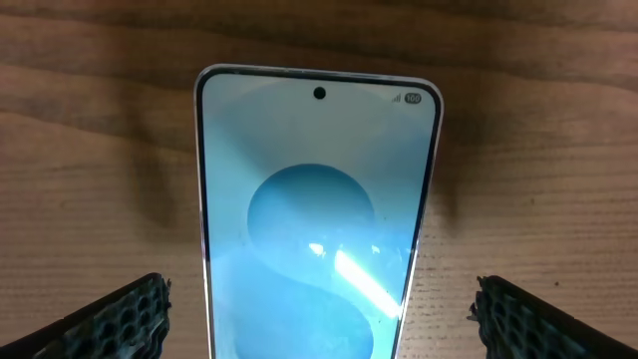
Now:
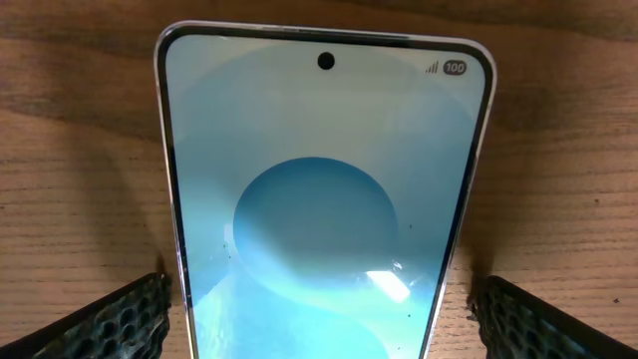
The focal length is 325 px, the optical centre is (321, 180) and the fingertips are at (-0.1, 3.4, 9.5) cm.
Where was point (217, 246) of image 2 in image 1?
[233, 234]
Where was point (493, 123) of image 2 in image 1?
[445, 139]
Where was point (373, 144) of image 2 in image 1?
[354, 155]
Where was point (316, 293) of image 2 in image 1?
[312, 275]
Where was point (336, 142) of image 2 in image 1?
[326, 153]
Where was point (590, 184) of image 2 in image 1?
[526, 187]
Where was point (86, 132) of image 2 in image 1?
[135, 145]
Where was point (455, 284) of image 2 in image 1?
[425, 269]
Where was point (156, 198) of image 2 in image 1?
[185, 197]
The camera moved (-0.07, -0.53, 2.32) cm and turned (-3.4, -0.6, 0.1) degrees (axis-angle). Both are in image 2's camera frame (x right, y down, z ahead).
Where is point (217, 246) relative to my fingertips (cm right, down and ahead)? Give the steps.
Same point in image 1: (233, 234)
Lens distortion: small
With the camera's turn undone = (233, 234) rotated by (3.4, 0.6, -0.1) degrees = (237, 214)
Disparity in y = 214 - 246 = -32 px
Pixels from centre = 214 - 180 = 34 px
Depth = (focal length × move down - pixels from centre × move ahead) / disparity = (325 × (-0.53) - 34 × 2.32) / (-32) = (-172.25 - 78.88) / (-32) = -251.13 / (-32) = 7.8 cm
Right of the camera = (x - centre x) × depth / focal length = (217 - 321) × 7.8 / 325 = -2.5 cm
Down from the camera = (y - centre y) × depth / focal length = (246 - 180) × 7.8 / 325 = 1.6 cm
Offset = (right, down, depth) - fingertips = (-2.5, 1.6, 7.8) - (-0.1, 3.4, 9.5) = (-2.4, -1.8, -1.7) cm
Between the fingers? no
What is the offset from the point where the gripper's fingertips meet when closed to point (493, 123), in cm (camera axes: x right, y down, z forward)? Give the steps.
Same point in image 1: (445, 139)
Lens distortion: small
With the camera's turn undone = (445, 139) rotated by (3.4, 0.6, -0.1) degrees = (450, 119)
Disparity in x = 450 - 493 = -43 px
Pixels from centre = 450 - 321 = 129 px
Depth = (focal length × move right - pixels from centre × move ahead) / disparity = (325 × (-0.07) - 129 × 2.32) / (-43) = (-22.75 - 299.28) / (-43) = -322.03 / (-43) = 7.5 cm
Right of the camera = (x - centre x) × depth / focal length = (493 - 321) × 7.5 / 325 = 4.0 cm
Down from the camera = (y - centre y) × depth / focal length = (123 - 180) × 7.5 / 325 = -1.3 cm
Offset = (right, down, depth) - fingertips = (4.0, -1.3, 7.5) - (-0.1, 3.4, 9.5) = (4.1, -4.7, -2.0) cm
Between the fingers? no
